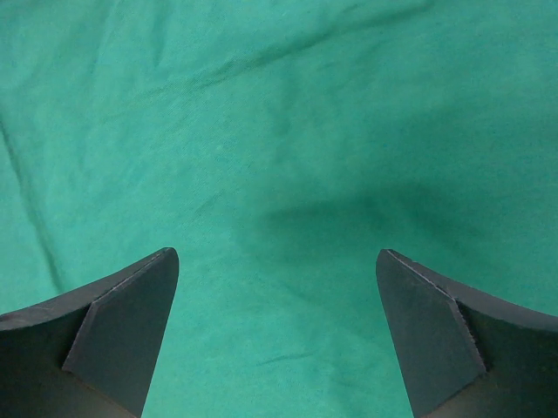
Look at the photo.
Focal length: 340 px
Operator: depth of the point at (96, 131)
Robot: 219 mm
Operator: Distance, the point at (120, 367) to the point at (173, 138)?
Robot: 146 mm
Operator: What's the 3D distance the point at (359, 227) to the point at (528, 92)?
Robot: 113 mm
Operator: Camera-to-point at (343, 397) range?
Robot: 229 mm
Operator: What's the depth to the point at (527, 215)?
Robot: 189 mm
Operator: Camera-to-point at (120, 367) range?
Robot: 98 mm
Operator: How far into the scene is the point at (359, 227), counting from the camera?
Robot: 205 mm
